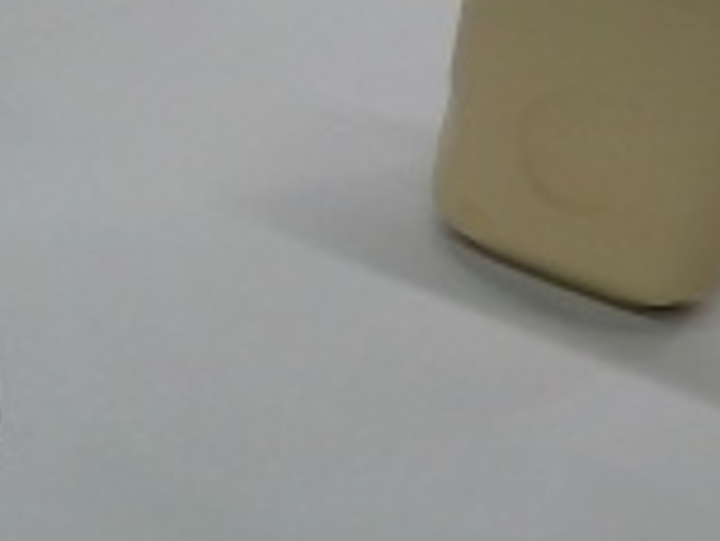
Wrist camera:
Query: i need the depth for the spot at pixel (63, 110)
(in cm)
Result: 31.8cm
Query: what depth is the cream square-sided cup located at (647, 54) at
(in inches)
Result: 8.7in
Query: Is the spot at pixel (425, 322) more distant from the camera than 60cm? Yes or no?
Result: no
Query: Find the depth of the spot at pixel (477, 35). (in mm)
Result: 245mm
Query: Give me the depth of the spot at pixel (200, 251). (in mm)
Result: 263mm
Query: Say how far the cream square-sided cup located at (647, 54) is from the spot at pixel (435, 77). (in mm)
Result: 161mm
